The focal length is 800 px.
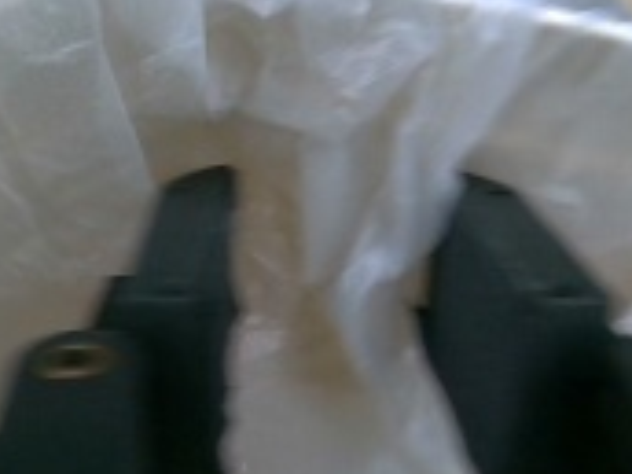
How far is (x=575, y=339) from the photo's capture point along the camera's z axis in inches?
3.05

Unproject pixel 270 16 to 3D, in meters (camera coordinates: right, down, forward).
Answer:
(-0.006, -0.028, 0.101)

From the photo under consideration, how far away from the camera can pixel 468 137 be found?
0.11 m

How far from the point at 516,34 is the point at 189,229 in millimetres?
48

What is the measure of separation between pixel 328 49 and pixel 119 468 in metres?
0.06

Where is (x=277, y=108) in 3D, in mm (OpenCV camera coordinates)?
(-5, -17, 106)

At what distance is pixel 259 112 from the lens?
0.11 meters

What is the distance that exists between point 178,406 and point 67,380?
0.050ft

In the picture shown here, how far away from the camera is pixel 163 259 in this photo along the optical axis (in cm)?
8.5

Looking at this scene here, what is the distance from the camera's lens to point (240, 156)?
0.371 ft

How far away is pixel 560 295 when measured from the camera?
0.263 feet

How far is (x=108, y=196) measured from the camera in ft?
0.40

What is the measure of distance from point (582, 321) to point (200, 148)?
59 mm

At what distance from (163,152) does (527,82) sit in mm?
51

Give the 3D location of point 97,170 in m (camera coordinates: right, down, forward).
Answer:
(-0.033, -0.010, 0.118)

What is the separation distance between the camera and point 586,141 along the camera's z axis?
0.373ft

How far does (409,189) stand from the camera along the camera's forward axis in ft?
0.35

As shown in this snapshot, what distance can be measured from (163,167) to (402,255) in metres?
0.04
